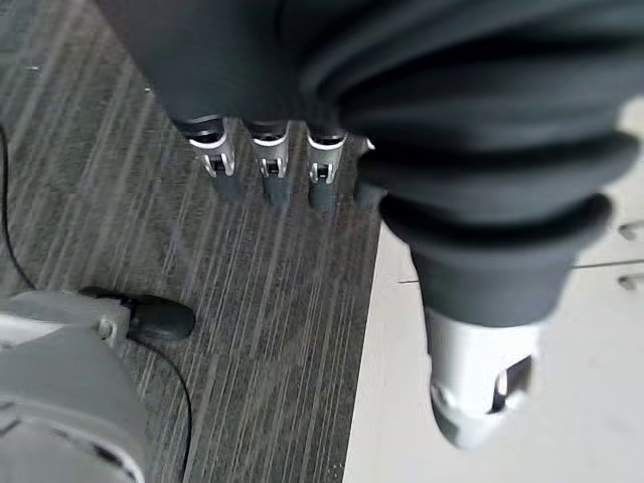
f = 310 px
A string stretched from point (339, 265) to point (10, 201) would measure 602 millimetres.
A string stretched from point (58, 392) to point (117, 453) would measure 36 millimetres.
A string stretched from point (65, 64) to point (43, 134) would measure 139 millimetres.
In this image, the depth of point (65, 64) is roughly 552 millimetres.
From the camera's viewpoint, the closer of point (43, 134) and point (117, 453) is point (117, 453).
Checking point (58, 392) against point (379, 352), the one with less depth is point (58, 392).
Along the camera's viewing axis, point (10, 201) is 500 millimetres out.
